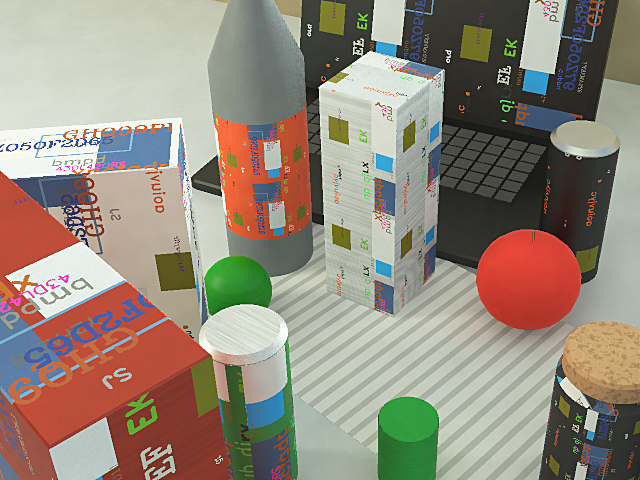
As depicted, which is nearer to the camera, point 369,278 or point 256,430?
point 256,430

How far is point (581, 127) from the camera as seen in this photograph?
2.381 ft

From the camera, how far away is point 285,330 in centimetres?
54.9

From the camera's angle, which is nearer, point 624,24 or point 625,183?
point 625,183

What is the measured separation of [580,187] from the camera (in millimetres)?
715

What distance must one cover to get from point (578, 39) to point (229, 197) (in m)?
0.387

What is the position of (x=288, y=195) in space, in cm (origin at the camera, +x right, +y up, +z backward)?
(-2.6, 3.7, -76.0)

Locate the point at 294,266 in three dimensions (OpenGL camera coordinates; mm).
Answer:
(-22, -23, -804)

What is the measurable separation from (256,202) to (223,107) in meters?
0.086

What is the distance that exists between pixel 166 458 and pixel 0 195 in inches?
5.95

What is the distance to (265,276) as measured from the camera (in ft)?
2.406

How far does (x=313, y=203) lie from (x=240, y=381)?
357 mm

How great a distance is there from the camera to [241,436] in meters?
0.564

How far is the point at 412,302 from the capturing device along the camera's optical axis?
2.520 ft

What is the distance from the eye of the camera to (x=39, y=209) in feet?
1.294

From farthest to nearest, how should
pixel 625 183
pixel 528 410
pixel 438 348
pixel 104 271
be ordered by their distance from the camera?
pixel 625 183 > pixel 438 348 > pixel 528 410 > pixel 104 271

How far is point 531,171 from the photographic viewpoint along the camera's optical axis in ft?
2.963
